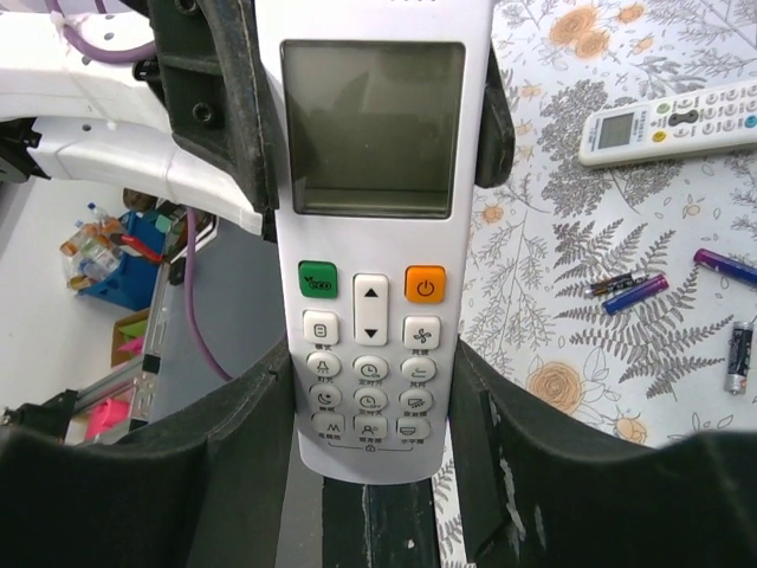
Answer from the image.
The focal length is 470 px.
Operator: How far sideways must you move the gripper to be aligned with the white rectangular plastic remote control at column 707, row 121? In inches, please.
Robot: 9.0 to the right
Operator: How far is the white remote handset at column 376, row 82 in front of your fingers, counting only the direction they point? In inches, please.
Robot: 0.4
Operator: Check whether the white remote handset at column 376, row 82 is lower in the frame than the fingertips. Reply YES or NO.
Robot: NO
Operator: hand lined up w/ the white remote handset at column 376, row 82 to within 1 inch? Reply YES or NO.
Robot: NO
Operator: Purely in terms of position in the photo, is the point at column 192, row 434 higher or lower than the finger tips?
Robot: lower
